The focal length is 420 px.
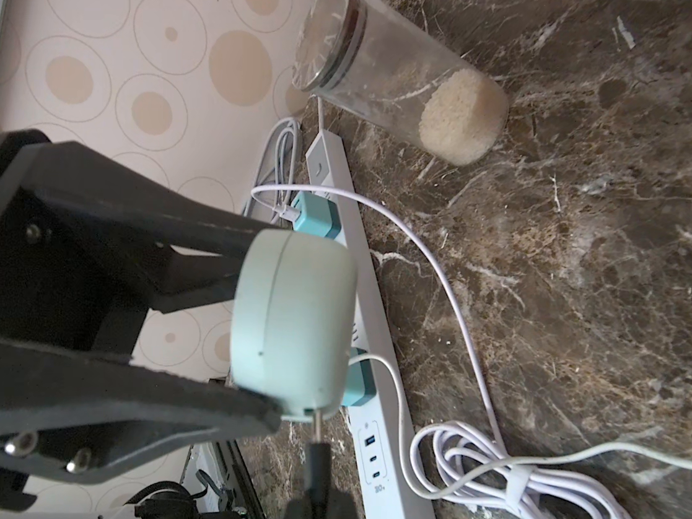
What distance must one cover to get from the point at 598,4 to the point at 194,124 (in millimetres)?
561

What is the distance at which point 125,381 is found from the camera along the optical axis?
0.297 feet

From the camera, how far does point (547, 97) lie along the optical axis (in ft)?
1.01

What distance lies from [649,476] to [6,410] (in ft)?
0.86

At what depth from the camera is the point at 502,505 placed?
9.75 inches

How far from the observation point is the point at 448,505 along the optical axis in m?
0.29

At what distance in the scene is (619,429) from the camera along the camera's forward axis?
0.22m

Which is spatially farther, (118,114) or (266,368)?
(118,114)

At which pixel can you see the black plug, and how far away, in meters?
(317, 461), 0.091 meters

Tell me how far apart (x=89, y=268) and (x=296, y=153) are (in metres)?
0.54

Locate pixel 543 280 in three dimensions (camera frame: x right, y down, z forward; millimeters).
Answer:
(126, 14, 277)

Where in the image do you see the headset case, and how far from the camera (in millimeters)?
(298, 309), 90 millimeters

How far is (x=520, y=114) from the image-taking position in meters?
0.32

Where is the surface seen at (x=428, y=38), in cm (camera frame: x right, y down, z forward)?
(5.4, -13.9, 29.3)

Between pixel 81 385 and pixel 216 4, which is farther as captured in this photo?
pixel 216 4

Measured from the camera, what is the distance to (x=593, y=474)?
226 millimetres

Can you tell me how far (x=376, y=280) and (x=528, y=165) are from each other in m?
0.17

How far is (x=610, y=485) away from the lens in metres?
0.22

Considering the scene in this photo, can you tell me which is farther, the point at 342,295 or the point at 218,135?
the point at 218,135
